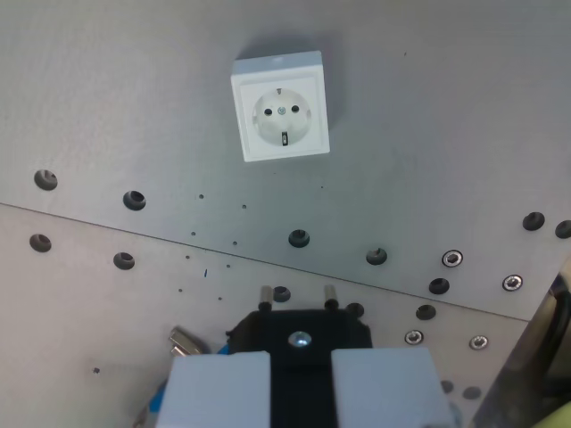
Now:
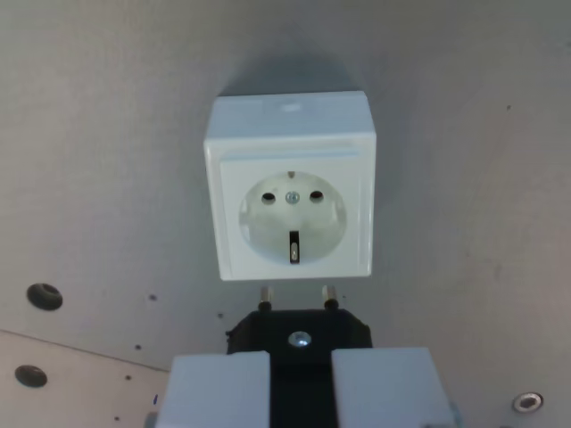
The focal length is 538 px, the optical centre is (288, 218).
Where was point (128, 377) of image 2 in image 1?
[187, 257]
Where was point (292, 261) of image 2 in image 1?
[283, 144]
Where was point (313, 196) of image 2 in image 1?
[293, 109]
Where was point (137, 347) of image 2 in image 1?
[193, 233]
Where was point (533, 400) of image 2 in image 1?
[456, 257]
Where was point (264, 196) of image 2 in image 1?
[266, 111]
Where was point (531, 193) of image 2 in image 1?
[427, 107]
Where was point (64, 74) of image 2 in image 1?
[148, 53]
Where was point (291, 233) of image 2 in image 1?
[282, 132]
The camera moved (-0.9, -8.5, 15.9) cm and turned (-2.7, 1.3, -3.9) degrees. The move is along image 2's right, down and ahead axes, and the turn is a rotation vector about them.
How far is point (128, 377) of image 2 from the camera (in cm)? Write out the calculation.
In image 1: (187, 257)
Lens distortion: small
Corrected for the turn = (187, 257) rotated by (2.7, -1.3, 3.9) degrees = (173, 224)
Parallax in y = 224 - 377 = -153 px
Pixels from centre = 224 - 218 = 6 px
Depth = (focal length * move down - pixels from centre * move ahead) / parallax = (538 * (-8.5) - 6 * 15.9) / (-153) = (-4573 - 95.4) / (-153) = -4668.4 / (-153) = 30.5 cm
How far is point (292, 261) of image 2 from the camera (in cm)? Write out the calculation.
In image 1: (283, 144)
Lens distortion: small
Corrected for the turn = (283, 144) rotated by (2.7, -1.3, 3.9) degrees = (277, 117)
Parallax in y = 117 - 261 = -144 px
Pixels from centre = 117 - 218 = -101 px
Depth = (focal length * move down - pixels from centre * move ahead) / parallax = (538 * (-8.5) - (-101) * 15.9) / (-144) = (-4573 - (-1605.9)) / (-144) = -2967.1 / (-144) = 20.6 cm
